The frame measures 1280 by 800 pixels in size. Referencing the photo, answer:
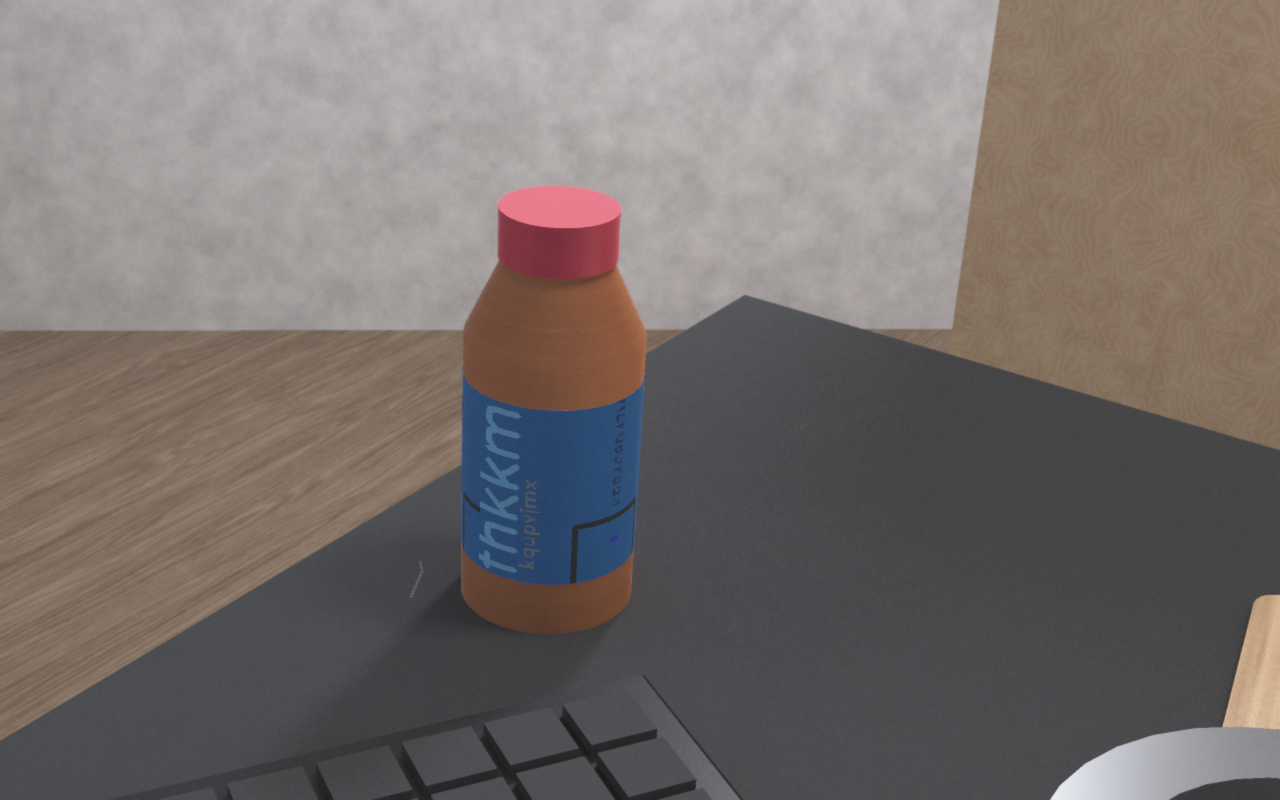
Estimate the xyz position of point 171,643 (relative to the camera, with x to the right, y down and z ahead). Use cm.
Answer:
(-11.8, 6.1, 44.3)

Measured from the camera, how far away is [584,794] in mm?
369

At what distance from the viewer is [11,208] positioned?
261.4 cm

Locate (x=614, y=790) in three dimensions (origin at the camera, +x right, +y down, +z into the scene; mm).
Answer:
(-5, 83, 375)

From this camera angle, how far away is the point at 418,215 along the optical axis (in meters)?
2.699

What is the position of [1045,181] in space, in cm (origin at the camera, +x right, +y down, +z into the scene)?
(19.8, -10.7, 86.0)

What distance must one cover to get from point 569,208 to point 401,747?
13.5cm

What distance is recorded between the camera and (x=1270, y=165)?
79.9 centimetres

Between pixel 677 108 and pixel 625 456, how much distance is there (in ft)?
7.471

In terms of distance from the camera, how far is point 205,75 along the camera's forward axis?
2563 millimetres

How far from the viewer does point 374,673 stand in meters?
0.436

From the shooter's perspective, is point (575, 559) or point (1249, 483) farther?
point (1249, 483)

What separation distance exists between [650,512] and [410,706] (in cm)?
11.6

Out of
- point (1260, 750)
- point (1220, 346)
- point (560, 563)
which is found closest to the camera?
point (1260, 750)

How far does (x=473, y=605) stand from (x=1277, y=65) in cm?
49.9

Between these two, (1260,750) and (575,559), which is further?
(575,559)

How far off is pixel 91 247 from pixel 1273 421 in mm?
2154

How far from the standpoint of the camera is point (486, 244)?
8.968 feet

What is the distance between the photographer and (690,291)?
9.227 feet

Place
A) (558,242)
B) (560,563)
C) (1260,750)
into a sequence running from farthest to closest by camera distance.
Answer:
(560,563) → (558,242) → (1260,750)

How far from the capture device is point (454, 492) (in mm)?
520
